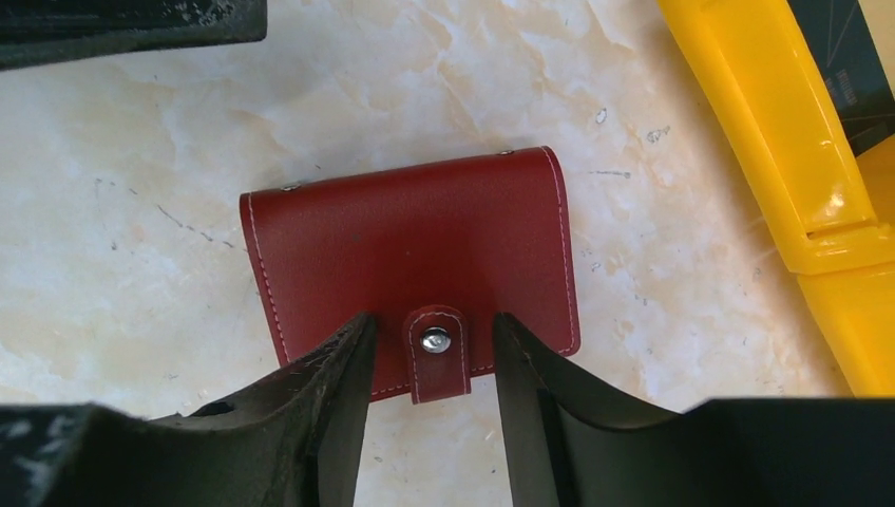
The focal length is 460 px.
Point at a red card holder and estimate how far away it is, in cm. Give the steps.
Pixel: (426, 245)
Edge pixels: (264, 308), (571, 259)
Size in pixels = sqrt((571 - 264)^2 + (308 - 259)^2) = 311 px
Actual size ≈ 10.1 cm
Distance from the camera = focal length * actual size / size in pixels = 460 * 10.1 / 311 = 14.9 cm
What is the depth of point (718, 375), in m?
0.202
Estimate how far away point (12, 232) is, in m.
0.143
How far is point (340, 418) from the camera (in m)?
0.097
